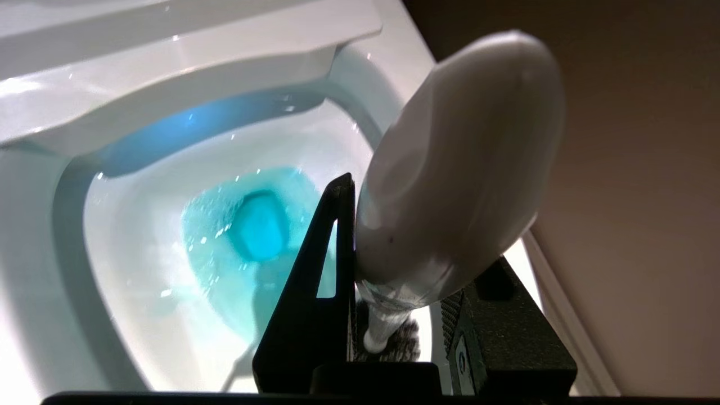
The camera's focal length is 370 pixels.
What distance separates the spot at pixel (95, 40) from the spot at pixel (151, 251)?
A) 0.220 meters
B) 0.123 meters
A
Can you tell if the spot at pixel (151, 251) is closer to the camera than the spot at pixel (75, 172)?
A) Yes
B) No
B
What distance separates the spot at pixel (87, 312) from the camera?
A) 0.061 meters
B) 0.290 meters
C) 0.103 meters
D) 0.173 meters
B
